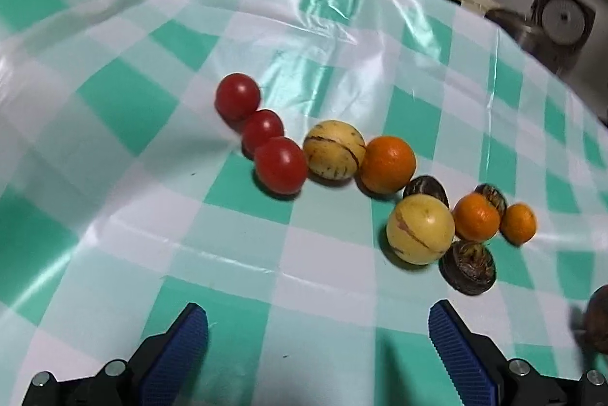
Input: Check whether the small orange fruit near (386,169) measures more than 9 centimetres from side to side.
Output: No
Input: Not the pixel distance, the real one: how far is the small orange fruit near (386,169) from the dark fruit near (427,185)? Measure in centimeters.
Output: 3.5 centimetres
